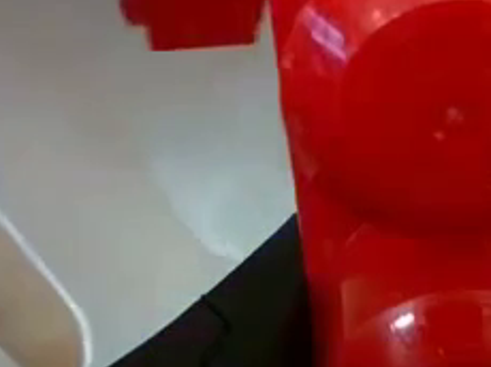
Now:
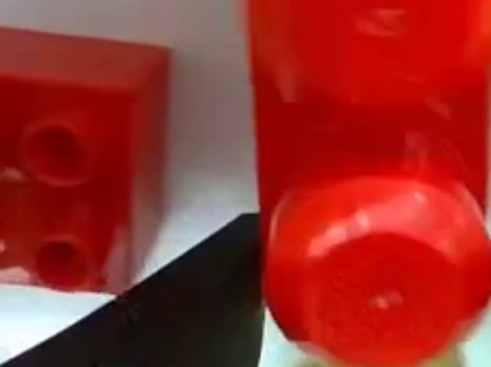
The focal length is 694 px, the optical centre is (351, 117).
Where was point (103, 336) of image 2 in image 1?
on the gripper
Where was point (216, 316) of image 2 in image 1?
on the gripper
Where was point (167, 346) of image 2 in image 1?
on the gripper
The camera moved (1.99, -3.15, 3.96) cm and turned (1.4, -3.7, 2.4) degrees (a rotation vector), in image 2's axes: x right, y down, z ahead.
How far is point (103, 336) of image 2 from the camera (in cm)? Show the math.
Same point in image 1: it moves with the camera, so can't triangulate
Estimated depth ~ 6.7 cm
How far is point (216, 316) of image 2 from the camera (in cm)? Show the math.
Same point in image 1: it moves with the camera, so can't triangulate
Estimated depth ~ 7.8 cm
